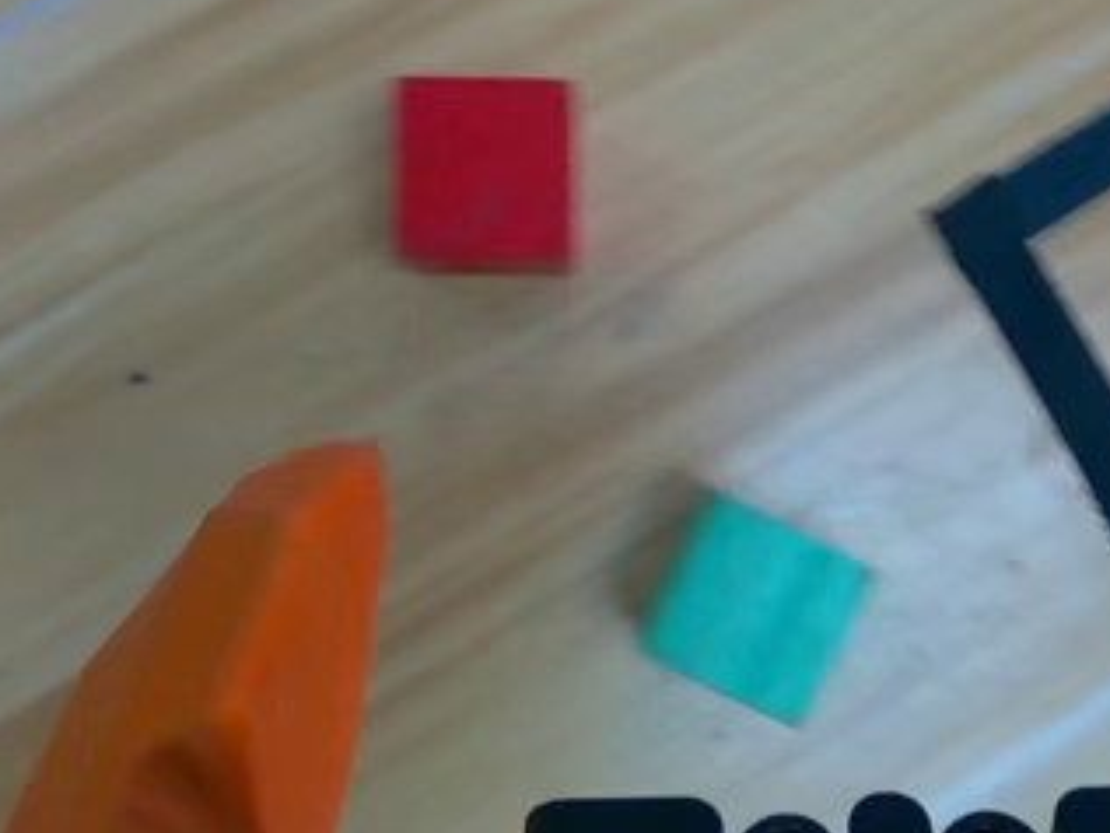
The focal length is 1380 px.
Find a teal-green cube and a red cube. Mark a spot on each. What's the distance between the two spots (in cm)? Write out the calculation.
Teal-green cube: pixel (758, 603), depth ≈ 30.7 cm
Red cube: pixel (484, 145), depth ≈ 30.1 cm
Offset across the image ≈ 11.7 cm
Depth offset = 30.7 - 30.1 = 0.6 cm
Straight-line distance = √(offset across the image² + depth offset²) = √(11.7² + 0.6²) = 11.7 cm
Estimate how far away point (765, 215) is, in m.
0.347
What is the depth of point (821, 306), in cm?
34.9
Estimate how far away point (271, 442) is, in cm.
33.6
